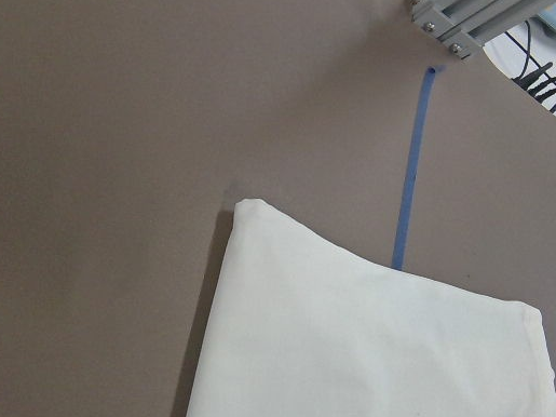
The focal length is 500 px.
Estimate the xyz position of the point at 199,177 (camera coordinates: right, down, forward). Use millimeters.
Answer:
(-45, -18, 287)

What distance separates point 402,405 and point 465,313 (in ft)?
0.31

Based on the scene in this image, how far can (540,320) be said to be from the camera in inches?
16.48

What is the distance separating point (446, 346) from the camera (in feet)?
1.18

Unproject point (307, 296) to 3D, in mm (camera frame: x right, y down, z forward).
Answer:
(18, 54, 305)

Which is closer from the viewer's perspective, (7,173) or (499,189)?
(7,173)

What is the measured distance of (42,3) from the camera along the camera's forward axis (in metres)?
0.26

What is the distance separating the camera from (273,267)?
29.6cm

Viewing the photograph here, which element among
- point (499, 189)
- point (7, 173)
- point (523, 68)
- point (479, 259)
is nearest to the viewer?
point (7, 173)

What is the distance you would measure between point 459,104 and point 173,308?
30.8 cm

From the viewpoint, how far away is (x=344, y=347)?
0.31 m

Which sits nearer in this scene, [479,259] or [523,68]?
[479,259]

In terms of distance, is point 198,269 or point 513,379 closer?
point 198,269

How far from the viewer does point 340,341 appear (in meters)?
0.31

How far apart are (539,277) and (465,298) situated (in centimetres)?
10.8

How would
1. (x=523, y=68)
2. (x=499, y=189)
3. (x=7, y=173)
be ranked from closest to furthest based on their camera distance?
(x=7, y=173), (x=499, y=189), (x=523, y=68)

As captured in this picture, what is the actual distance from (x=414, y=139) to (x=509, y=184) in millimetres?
118

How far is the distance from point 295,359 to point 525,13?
310 mm

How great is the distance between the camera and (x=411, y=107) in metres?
0.40

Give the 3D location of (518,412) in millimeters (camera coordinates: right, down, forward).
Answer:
(183, 155, 378)

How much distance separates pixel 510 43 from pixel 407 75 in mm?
353

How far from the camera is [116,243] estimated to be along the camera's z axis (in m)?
0.25

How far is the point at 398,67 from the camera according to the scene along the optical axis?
0.40 m
